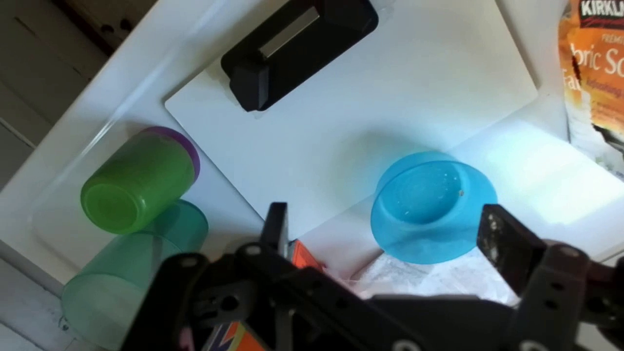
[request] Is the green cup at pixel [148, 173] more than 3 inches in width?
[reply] Nope
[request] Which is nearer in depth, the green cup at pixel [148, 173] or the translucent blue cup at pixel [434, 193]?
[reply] I'd say the green cup.
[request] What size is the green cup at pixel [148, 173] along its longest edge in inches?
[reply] It measures roughly 4.6 inches.
